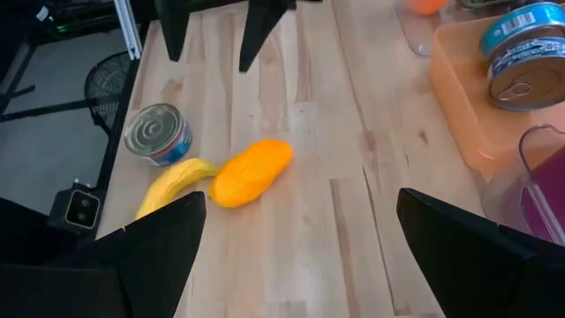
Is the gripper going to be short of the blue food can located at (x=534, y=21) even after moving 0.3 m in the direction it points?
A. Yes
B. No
B. No

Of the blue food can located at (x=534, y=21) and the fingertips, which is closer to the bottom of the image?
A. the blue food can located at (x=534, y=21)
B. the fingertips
B. the fingertips

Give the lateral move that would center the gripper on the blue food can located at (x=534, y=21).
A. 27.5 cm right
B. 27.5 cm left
A. 27.5 cm right

